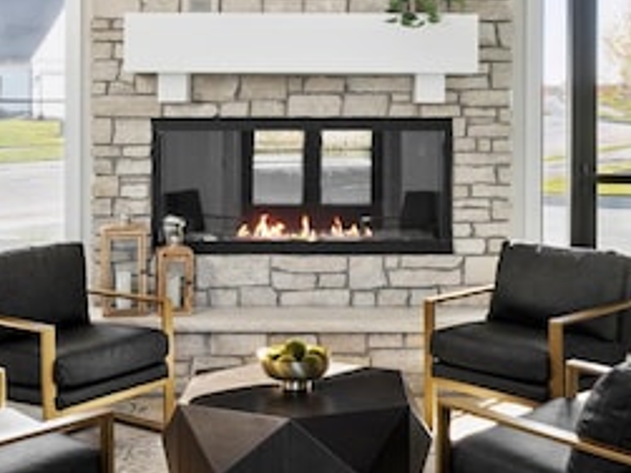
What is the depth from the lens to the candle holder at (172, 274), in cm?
568.0
